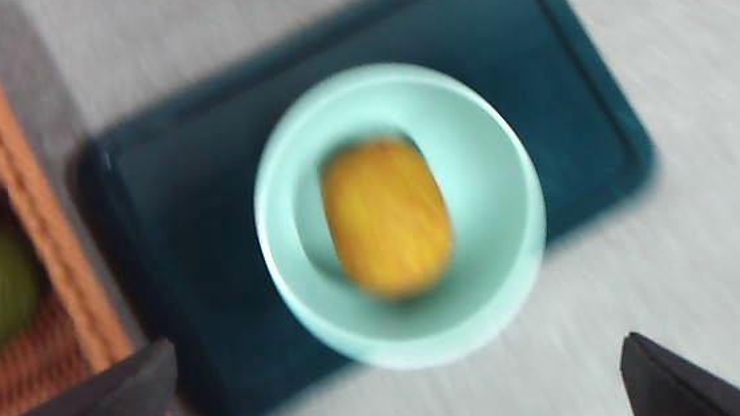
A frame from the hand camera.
Query: The mint-teal bowl located at x=481, y=166 stays where it is. Does the dark tray located at x=485, y=17 need to move up or down in the image to get there?
Result: down
Query: To move away from the brown wicker basket located at x=49, y=370, should the gripper go up or down in the image?
Result: up
Query: If the dark tray located at x=485, y=17 stays put, must the gripper move to the right to align with it?
Result: yep
Query: right or left: where does the brown wicker basket located at x=49, y=370 have to go to get to the dark tray located at x=485, y=17?
Result: right
Query: Tell me if the gripper is on the right or left side of the mint-teal bowl located at x=481, y=166 as shown in the photo.
Result: left
Query: i'm wondering: would 10 centimetres forward take the fingertips past the mint-teal bowl located at x=481, y=166?
Result: nope
